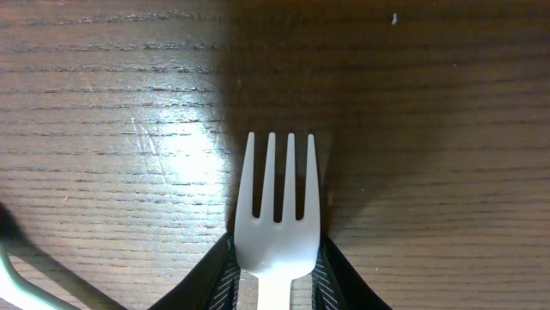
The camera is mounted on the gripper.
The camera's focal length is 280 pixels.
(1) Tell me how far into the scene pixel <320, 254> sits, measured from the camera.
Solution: 3.4 in
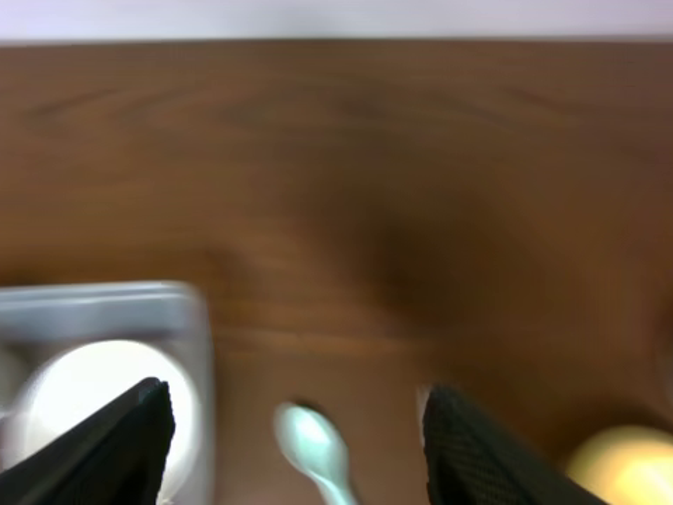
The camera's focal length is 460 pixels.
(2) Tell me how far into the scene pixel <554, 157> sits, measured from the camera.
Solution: 18.4 in
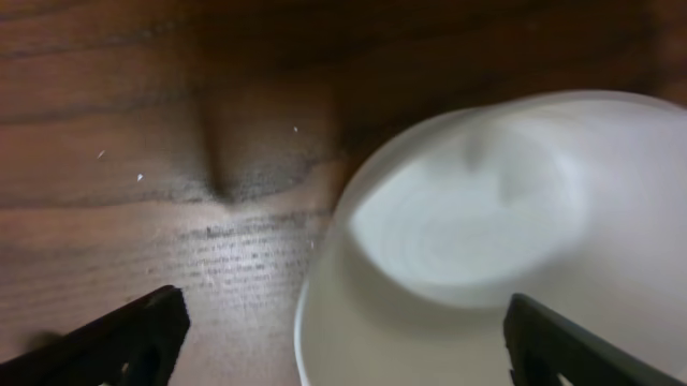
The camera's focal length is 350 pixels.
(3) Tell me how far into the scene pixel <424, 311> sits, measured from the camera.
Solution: 5.6 in
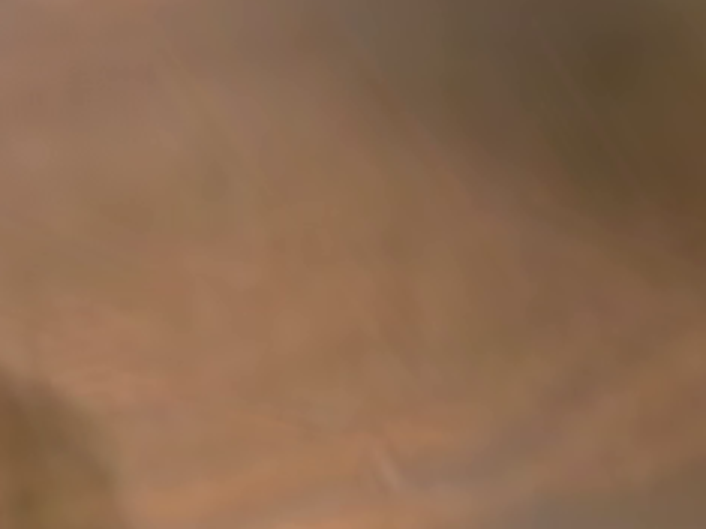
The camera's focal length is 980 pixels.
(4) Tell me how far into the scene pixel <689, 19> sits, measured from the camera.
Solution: 14.2 in
